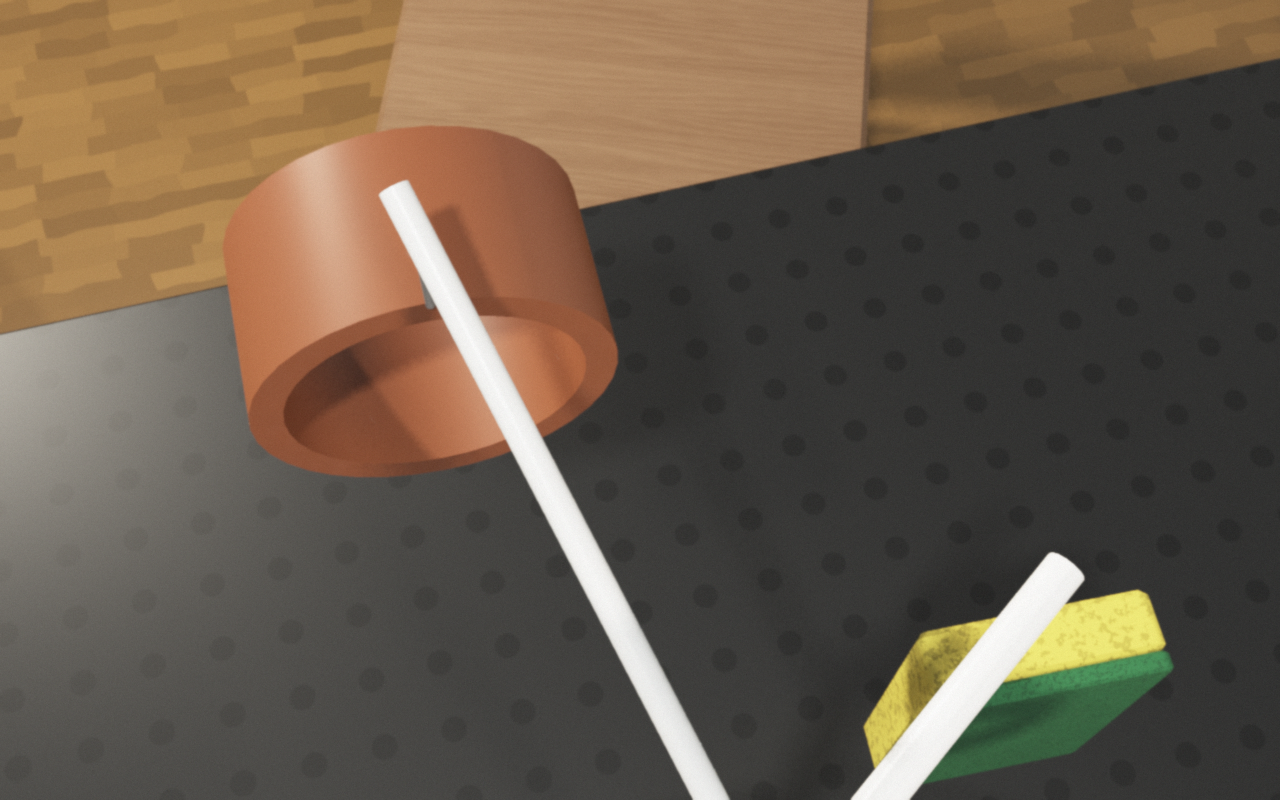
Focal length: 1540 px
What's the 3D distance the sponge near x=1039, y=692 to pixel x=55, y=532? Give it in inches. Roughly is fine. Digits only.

19

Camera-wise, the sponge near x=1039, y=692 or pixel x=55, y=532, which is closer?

sponge near x=1039, y=692

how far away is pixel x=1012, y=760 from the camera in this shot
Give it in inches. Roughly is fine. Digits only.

21

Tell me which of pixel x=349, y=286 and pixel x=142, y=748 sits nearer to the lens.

pixel x=349, y=286

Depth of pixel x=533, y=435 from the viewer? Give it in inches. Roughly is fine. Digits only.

12

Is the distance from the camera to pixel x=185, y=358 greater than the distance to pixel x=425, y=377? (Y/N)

Y

